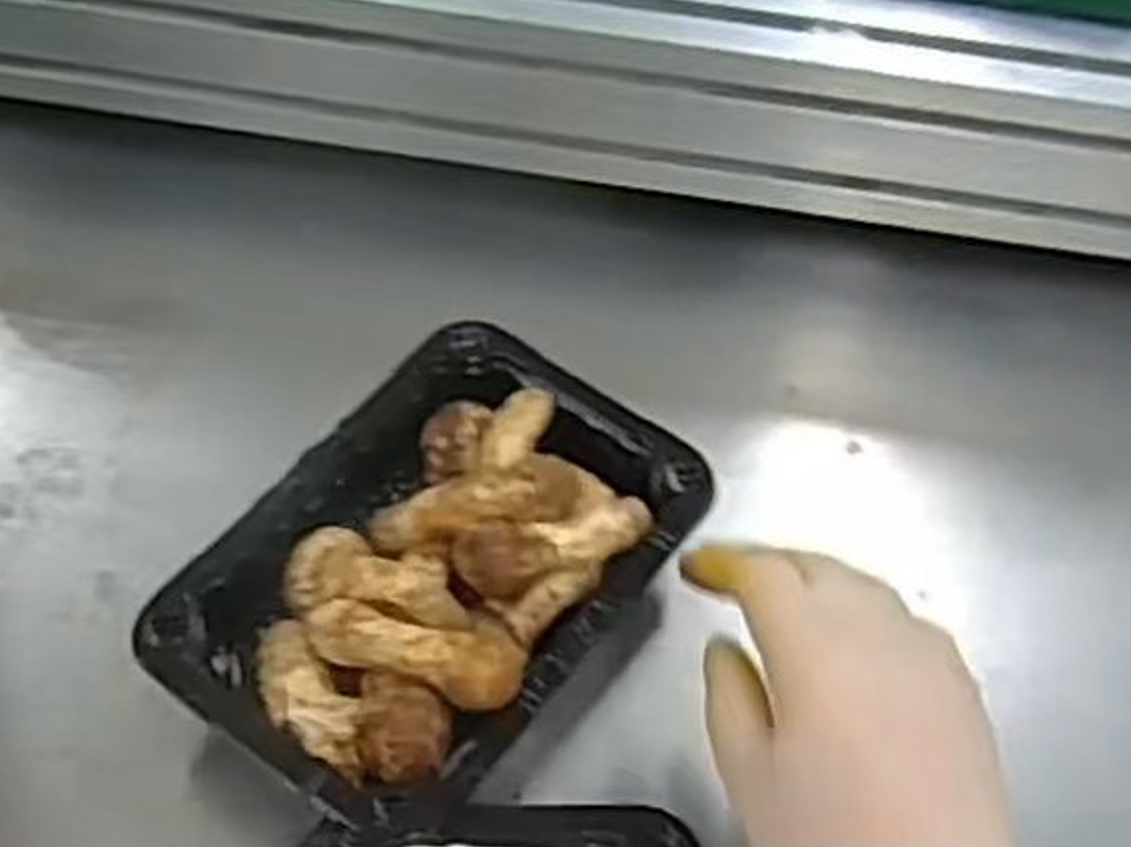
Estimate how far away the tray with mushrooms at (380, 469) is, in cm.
52.0
